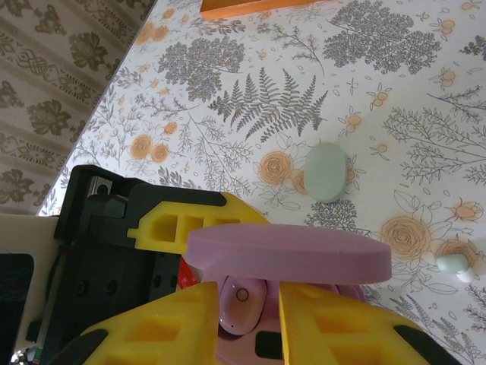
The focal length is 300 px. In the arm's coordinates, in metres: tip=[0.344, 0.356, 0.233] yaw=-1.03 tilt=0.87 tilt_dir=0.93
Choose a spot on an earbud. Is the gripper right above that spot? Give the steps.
Earbud: at (235, 312)
Going straight down, the gripper lands at: (260, 294)
Gap right in the picture ~ -0.008 m
Gap up in the picture ~ -0.006 m
Picture right, in the arm's axes = (cos(yaw), sin(yaw)) = (cos(-1.03), sin(-1.03)) = (0.515, -0.857)
Picture up, in the arm's axes = (-sin(yaw), cos(yaw)) = (0.857, 0.515)
Move = gap right * picture right + gap up * picture up = -0.008 * (0.515, -0.857) + (-0.006) * (0.857, 0.515) = (-0.009, 0.004) m
New position = tip + move = (0.344, 0.356) + (-0.009, 0.004) = (0.335, 0.360) m
Distance to move = sqrt((-0.009)**2 + 0.004**2) = 0.010 m
Lined up (within 0.02 m)? 0.010 < 0.02, so yes
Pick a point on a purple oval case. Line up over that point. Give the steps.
Purple oval case: at (279, 252)
Going straight down, the gripper lands at: (260, 294)
Gap right in the picture ~ 0.018 m
Gap up in the picture ~ 0.009 m
Picture right, in the arm's axes = (cos(yaw), sin(yaw)) = (cos(-1.03), sin(-1.03)) = (0.515, -0.857)
Picture up, in the arm's axes = (-sin(yaw), cos(yaw)) = (0.857, 0.515)
Move = gap right * picture right + gap up * picture up = 0.018 * (0.515, -0.857) + 0.009 * (0.857, 0.515) = (0.017, -0.011) m
New position = tip + move = (0.344, 0.356) + (0.017, -0.011) = (0.361, 0.345) m
Distance to move = sqrt(0.017**2 + (-0.011)**2) = 0.02025 m
Lined up before the move (within 0.02 m)? 0.02025 >= 0.02, so no
